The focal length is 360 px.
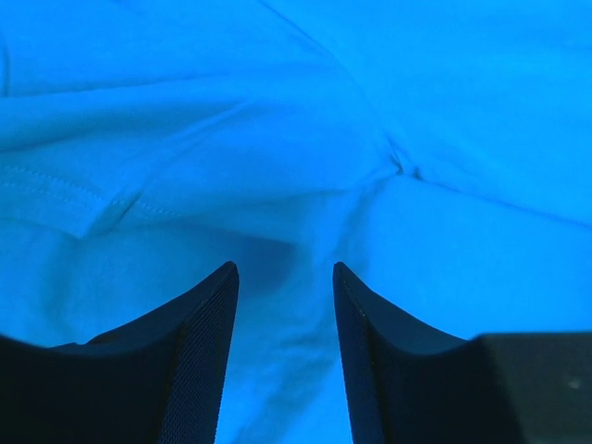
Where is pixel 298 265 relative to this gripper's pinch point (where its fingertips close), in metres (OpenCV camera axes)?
(0.006, 0.002, 0.024)

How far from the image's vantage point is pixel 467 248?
19.1cm

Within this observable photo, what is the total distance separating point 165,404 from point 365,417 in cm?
4.4

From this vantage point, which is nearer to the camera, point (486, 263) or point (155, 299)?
point (155, 299)

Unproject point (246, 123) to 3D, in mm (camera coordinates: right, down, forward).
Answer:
(-22, -44, 155)

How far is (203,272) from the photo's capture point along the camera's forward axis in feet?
0.543

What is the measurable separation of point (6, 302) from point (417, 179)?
19.1 centimetres

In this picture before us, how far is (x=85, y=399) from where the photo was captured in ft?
0.165

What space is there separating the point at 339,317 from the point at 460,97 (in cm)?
12.1

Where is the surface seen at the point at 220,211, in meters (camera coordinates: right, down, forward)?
(-0.035, -0.007, 0.161)

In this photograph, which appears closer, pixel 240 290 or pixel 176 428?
pixel 176 428

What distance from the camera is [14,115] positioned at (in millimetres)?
136

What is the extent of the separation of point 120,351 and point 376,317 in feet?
0.185

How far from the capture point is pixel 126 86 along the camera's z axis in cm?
14.2

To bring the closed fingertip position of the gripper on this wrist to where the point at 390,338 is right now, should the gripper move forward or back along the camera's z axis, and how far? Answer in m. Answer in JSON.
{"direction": "back", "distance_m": 0.076}

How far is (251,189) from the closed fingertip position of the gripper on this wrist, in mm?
38

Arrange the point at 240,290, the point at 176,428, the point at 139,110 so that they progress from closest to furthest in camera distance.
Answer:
1. the point at 176,428
2. the point at 139,110
3. the point at 240,290

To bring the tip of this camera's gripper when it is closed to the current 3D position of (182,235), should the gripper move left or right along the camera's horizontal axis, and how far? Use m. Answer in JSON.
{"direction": "left", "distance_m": 0.046}

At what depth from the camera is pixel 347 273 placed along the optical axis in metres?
0.130

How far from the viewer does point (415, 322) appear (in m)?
0.087

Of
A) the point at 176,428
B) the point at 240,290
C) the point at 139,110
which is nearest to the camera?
the point at 176,428

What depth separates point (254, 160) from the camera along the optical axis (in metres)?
0.159

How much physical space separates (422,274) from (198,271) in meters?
0.113

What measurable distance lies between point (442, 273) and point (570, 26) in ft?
0.443

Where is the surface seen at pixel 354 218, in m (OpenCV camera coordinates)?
(0.027, -0.004, 0.175)

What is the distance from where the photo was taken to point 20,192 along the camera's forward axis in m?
0.143

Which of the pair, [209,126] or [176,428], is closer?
[176,428]
